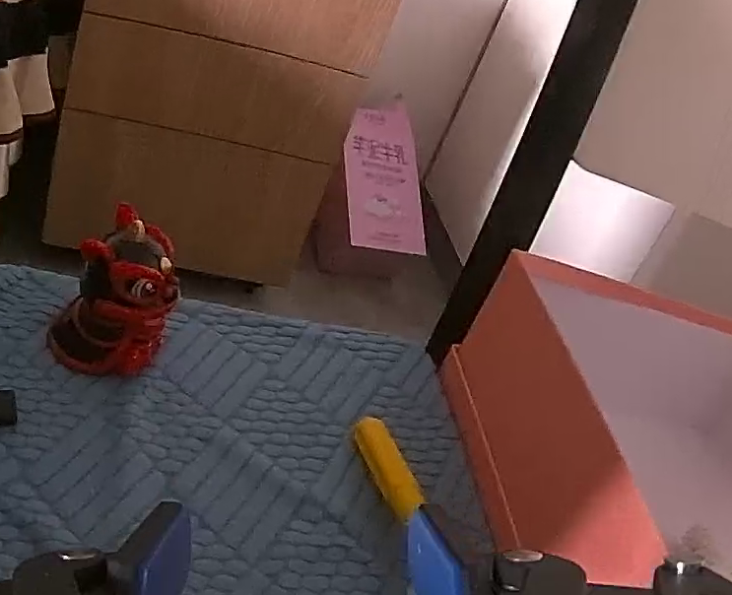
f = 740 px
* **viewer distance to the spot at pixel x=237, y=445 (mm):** 412
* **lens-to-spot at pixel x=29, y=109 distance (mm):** 808
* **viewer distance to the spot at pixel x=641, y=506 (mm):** 311
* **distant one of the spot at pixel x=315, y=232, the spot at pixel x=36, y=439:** spot at pixel x=315, y=232
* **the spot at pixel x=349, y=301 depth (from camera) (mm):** 1286
